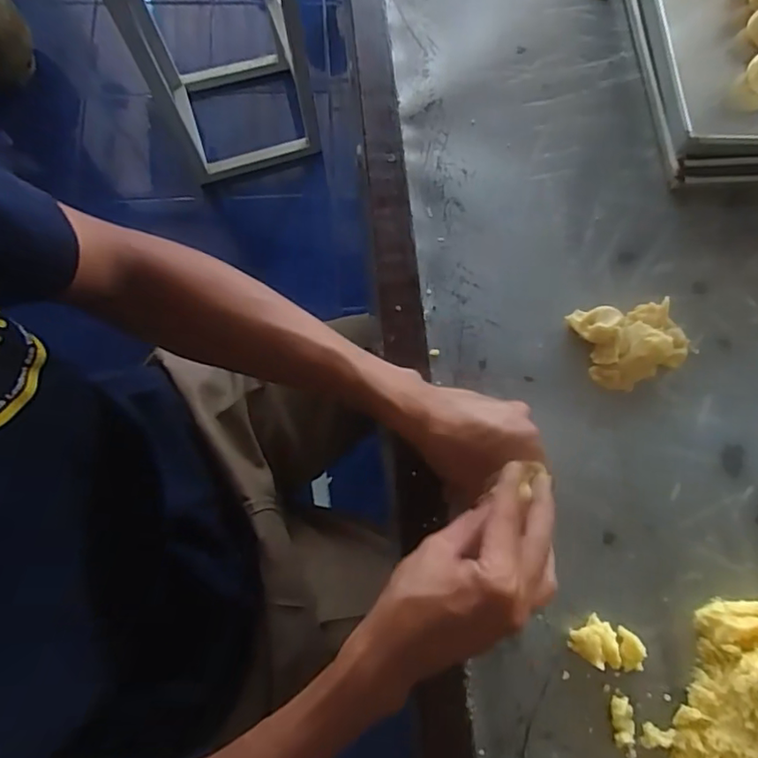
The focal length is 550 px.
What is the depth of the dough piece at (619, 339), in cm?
47.8
